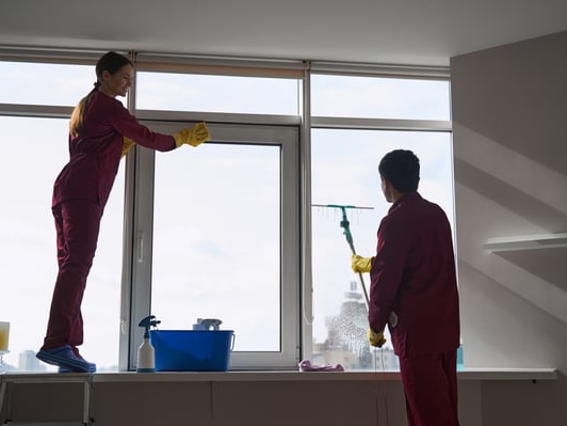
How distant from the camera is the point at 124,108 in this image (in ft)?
10.8

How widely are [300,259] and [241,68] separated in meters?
1.05

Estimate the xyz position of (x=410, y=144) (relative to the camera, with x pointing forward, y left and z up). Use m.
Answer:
(3.97, -0.69, 0.37)

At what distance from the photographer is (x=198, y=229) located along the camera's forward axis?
3741 mm

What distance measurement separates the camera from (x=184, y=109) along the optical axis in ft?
12.5

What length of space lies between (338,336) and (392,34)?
4.98ft

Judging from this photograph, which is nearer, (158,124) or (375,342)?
(375,342)

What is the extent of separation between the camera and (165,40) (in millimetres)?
3646

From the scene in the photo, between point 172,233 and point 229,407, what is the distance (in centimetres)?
91

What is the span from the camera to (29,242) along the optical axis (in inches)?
142

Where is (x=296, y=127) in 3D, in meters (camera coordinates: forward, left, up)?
(3.89, -0.07, 0.45)

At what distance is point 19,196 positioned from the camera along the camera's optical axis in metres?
3.63

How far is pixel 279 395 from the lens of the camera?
11.3 ft

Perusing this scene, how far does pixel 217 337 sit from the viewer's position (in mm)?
3289

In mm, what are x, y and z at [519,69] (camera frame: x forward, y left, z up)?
(3718, -1189, 719)

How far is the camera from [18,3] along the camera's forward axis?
3.25 metres

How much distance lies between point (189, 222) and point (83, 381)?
3.15 ft

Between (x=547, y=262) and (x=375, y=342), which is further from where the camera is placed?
(x=547, y=262)

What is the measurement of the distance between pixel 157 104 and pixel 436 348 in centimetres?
194

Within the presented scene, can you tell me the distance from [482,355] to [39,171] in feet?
7.71
